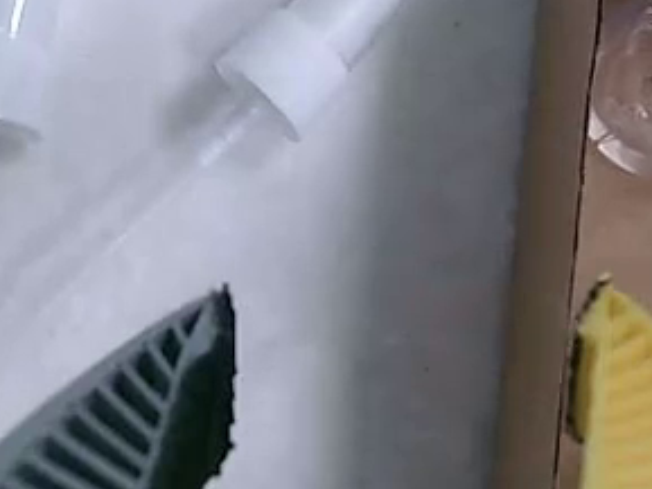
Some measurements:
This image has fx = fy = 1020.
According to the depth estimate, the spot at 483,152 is 23 centimeters from the camera.
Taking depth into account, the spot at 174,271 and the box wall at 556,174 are 8 centimeters apart.
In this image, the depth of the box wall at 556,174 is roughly 20 centimeters.
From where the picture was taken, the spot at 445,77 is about 23 centimeters away.
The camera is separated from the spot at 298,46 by 20 centimeters.
